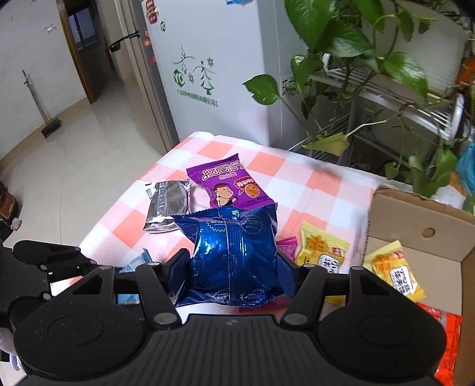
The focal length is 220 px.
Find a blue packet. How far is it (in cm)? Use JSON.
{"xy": [231, 268], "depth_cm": 12.7}
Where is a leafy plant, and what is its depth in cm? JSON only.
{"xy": [329, 26], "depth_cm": 17.0}
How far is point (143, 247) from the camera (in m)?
0.29
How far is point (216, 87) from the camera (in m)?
0.44
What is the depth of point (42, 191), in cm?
100.6
